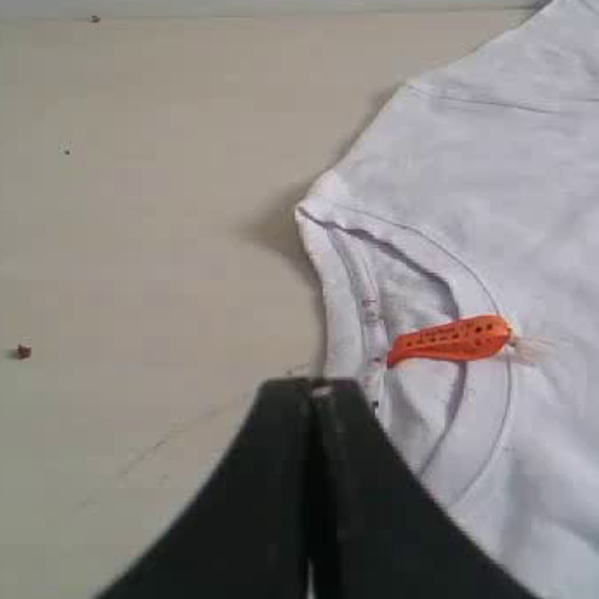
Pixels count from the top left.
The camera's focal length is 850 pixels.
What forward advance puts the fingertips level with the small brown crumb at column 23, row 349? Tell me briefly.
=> Still 0.239 m.
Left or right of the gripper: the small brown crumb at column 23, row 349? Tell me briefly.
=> My answer: left.
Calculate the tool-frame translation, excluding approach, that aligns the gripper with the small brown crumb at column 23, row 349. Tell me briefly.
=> It's 0.129 m to the left and 0.121 m down.
